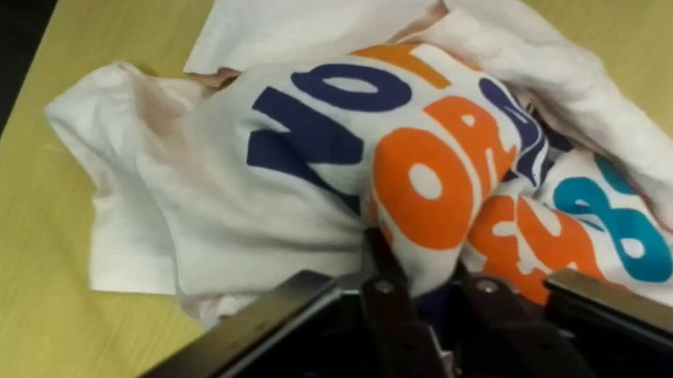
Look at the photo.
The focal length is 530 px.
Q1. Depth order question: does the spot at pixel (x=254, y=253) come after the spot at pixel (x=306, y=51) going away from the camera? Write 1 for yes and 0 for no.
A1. 0

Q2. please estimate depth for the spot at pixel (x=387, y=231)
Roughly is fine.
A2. 151 mm.

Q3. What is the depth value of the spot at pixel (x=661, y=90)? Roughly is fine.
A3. 270 mm.

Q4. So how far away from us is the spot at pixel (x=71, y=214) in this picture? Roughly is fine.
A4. 309 mm.

